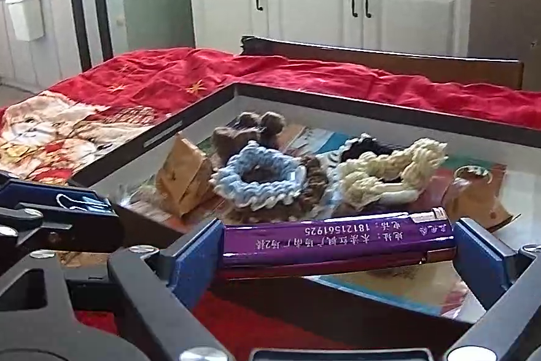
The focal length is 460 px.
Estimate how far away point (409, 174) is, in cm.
27.0
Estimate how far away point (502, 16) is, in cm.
124.2
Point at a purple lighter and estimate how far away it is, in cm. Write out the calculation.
Pixel: (337, 241)
Opposite edges: (333, 219), (338, 273)
Size in the image = √((338 - 333)² + (273 - 219)²) = 54 px
Physical size ≈ 1.7 cm
Distance = focal length × physical size / size in the image = 460 × 1.7 / 54 = 14.5 cm
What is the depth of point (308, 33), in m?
1.925
